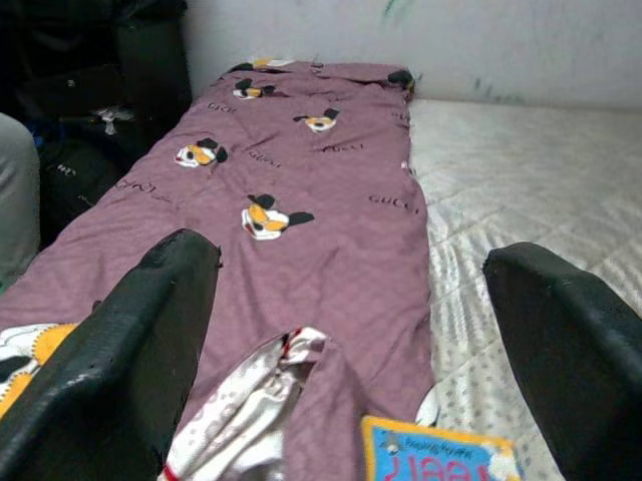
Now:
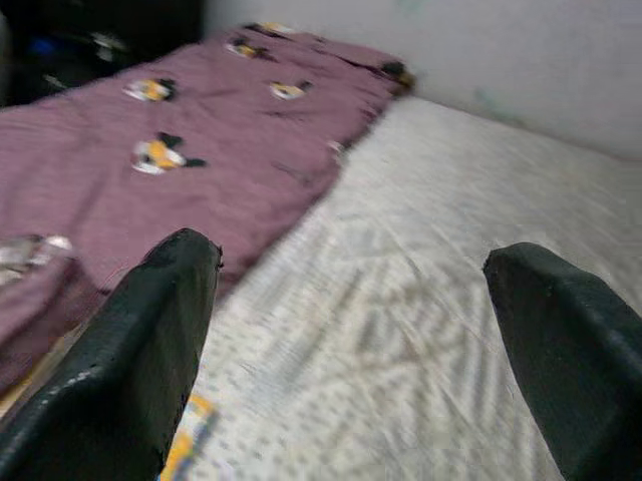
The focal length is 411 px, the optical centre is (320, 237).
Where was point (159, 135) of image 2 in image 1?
[249, 198]
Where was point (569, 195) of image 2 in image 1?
[603, 156]
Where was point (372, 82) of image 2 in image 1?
[386, 95]
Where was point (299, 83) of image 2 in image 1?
[325, 112]
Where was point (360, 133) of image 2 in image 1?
[409, 147]
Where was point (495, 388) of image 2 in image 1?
out of view
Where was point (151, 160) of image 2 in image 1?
[261, 226]
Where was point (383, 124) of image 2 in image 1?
[415, 132]
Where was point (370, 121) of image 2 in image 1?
[408, 133]
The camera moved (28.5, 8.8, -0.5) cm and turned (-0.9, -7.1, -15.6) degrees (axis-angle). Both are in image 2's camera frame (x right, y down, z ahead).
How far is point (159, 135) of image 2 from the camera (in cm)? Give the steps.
Same point in image 1: (249, 198)
Lens distortion: small
Without the rotation = (249, 198) rotated by (0.9, 7.1, 15.6) degrees = (314, 181)
Disparity in x = 314 − 159 = 155 px
Pixels from centre = 314 − 320 = -6 px
Depth = (focal length × move right − pixels from centre × move ahead) ÷ disparity = (411 × 28.5 − (-6) × (-0.5)) ÷ 155 = (11713.5 − 3) ÷ 155 = 11710.5 ÷ 155 = 75.6 cm
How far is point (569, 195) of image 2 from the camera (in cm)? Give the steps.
Same point in image 1: (603, 156)
Lens distortion: small
Without the rotation = (603, 156) rotated by (0.9, 7.1, 15.6) degrees = (700, 236)
Disparity in x = 700 − 569 = 131 px
Pixels from centre = 700 − 320 = 380 px
Depth = (focal length × move right − pixels from centre × move ahead) ÷ disparity = (411 × 28.5 − 380 × (-0.5)) ÷ 131 = (11713.5 − (-190)) ÷ 131 = 11903.5 ÷ 131 = 90.9 cm
